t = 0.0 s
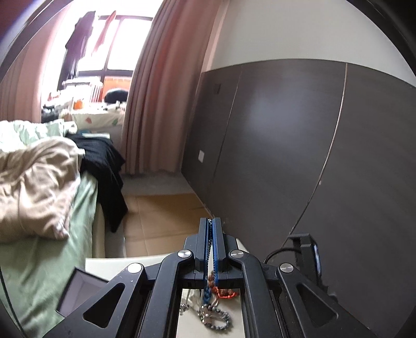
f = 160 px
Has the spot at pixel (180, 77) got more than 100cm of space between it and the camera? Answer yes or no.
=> yes
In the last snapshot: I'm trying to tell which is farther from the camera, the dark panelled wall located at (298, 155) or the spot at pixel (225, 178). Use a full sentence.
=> Comparing the dark panelled wall located at (298, 155) with the spot at pixel (225, 178), the object at greater depth is the spot at pixel (225, 178).
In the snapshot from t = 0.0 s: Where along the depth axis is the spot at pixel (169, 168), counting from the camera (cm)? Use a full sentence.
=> Along the camera's viewing axis, the spot at pixel (169, 168) is 170.0cm out.
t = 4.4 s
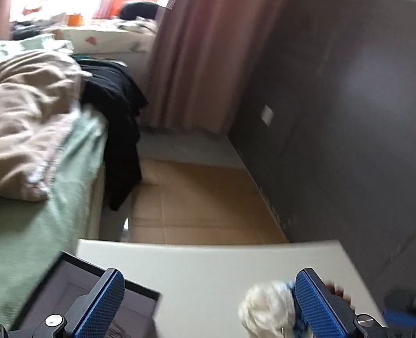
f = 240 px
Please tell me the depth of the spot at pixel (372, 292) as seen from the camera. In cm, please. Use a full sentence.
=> The spot at pixel (372, 292) appears at a camera distance of 55.8cm.
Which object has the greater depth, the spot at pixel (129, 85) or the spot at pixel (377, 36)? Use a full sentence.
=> Between the spot at pixel (129, 85) and the spot at pixel (377, 36), the more distant from the lens is the spot at pixel (129, 85).
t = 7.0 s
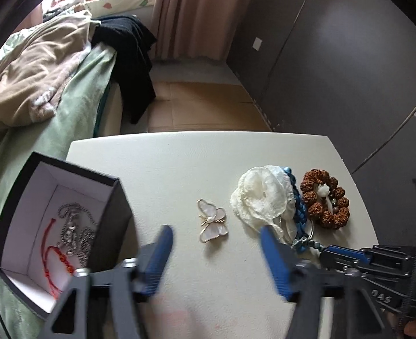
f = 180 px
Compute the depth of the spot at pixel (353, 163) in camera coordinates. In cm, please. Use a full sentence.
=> The camera sees the spot at pixel (353, 163) at a depth of 50.1cm.
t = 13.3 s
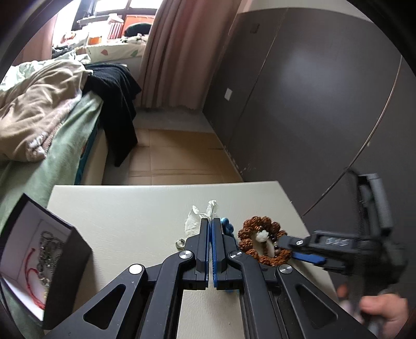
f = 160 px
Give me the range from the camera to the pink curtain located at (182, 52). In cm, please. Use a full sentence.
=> From the look of it, the pink curtain located at (182, 52) is 101.0cm from the camera.
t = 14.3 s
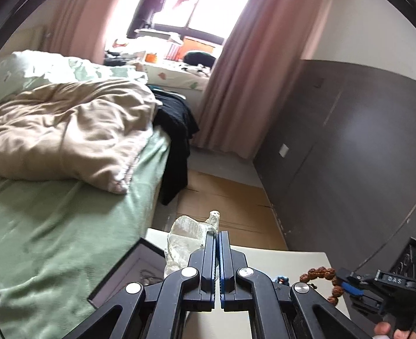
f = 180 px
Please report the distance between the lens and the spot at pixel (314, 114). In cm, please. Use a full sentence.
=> The distance between the lens and the spot at pixel (314, 114) is 102.4cm.
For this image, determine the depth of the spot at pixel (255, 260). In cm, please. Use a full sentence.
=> The spot at pixel (255, 260) lies at roughly 30.4cm from the camera.
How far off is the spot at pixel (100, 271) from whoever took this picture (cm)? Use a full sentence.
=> Measured from the camera, the spot at pixel (100, 271) is 19.5cm away.
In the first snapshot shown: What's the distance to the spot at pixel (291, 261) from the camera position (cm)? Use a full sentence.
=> The depth of the spot at pixel (291, 261) is 63.1cm.
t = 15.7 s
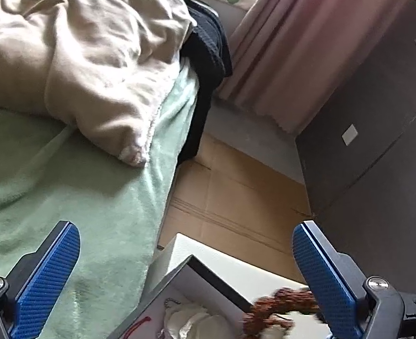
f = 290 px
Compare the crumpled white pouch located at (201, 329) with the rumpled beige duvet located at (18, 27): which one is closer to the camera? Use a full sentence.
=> When the crumpled white pouch located at (201, 329) and the rumpled beige duvet located at (18, 27) are compared by distance to the camera, the closer is the crumpled white pouch.
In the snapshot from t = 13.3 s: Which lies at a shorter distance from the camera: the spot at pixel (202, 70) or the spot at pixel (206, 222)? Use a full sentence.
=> Checking the spot at pixel (202, 70) against the spot at pixel (206, 222), the one with less depth is the spot at pixel (206, 222).
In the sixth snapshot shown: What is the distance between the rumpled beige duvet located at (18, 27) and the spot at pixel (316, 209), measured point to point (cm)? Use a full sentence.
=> Taking depth into account, the rumpled beige duvet located at (18, 27) and the spot at pixel (316, 209) are 134.2cm apart.
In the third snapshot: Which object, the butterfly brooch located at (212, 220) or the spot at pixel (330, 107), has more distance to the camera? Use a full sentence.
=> Checking the butterfly brooch located at (212, 220) against the spot at pixel (330, 107), the farther from the camera turns out to be the spot at pixel (330, 107).
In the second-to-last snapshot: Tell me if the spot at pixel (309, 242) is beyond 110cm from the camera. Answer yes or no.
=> no
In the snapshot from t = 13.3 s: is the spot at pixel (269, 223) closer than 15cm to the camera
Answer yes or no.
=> no
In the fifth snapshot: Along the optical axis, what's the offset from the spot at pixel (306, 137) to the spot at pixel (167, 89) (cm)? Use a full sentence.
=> From the viewpoint, the spot at pixel (167, 89) is farther than the spot at pixel (306, 137) by approximately 38.1cm.
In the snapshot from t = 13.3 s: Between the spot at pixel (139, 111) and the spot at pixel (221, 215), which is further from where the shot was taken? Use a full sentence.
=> Looking at the spot at pixel (221, 215) and the spot at pixel (139, 111), the one further back is the spot at pixel (139, 111).
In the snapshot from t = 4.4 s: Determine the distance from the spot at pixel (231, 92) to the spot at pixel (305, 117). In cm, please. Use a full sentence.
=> The Euclidean distance from the spot at pixel (231, 92) to the spot at pixel (305, 117) measures 64.0cm.
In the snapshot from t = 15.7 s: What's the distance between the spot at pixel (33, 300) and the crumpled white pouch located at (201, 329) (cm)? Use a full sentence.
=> In the real scene, the spot at pixel (33, 300) and the crumpled white pouch located at (201, 329) are separated by 20.8cm, point to point.
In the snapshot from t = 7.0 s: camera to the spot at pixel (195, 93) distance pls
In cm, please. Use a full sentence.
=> Measured from the camera, the spot at pixel (195, 93) is 105.0cm away.
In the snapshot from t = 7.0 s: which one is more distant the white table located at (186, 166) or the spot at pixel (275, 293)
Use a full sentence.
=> Of the white table located at (186, 166) and the spot at pixel (275, 293), the more distant from the viewpoint is the white table located at (186, 166).
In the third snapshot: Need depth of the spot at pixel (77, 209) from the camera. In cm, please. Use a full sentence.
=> Seen from the camera, the spot at pixel (77, 209) lies at a depth of 13.7cm.
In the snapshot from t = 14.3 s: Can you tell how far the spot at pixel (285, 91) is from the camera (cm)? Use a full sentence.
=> The spot at pixel (285, 91) lies at roughly 137.1cm from the camera.
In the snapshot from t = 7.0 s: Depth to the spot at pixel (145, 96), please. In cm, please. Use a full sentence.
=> The spot at pixel (145, 96) is at a depth of 82.1cm.
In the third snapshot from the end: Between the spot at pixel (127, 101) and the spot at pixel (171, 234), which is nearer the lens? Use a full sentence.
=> In the comparison between the spot at pixel (171, 234) and the spot at pixel (127, 101), the closer to the camera is the spot at pixel (171, 234).
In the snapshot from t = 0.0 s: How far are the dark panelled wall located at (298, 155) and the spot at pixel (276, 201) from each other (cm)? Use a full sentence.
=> The dark panelled wall located at (298, 155) and the spot at pixel (276, 201) sit about 25.1cm from each other.
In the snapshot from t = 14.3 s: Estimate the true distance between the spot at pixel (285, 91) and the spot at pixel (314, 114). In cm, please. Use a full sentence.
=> The actual distance between the spot at pixel (285, 91) and the spot at pixel (314, 114) is close to 46.9cm.
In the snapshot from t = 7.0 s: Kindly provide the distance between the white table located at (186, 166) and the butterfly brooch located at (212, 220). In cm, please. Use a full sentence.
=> The vector from the white table located at (186, 166) to the butterfly brooch located at (212, 220) has a length of 6.6cm.
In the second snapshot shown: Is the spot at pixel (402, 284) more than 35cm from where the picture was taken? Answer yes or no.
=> yes
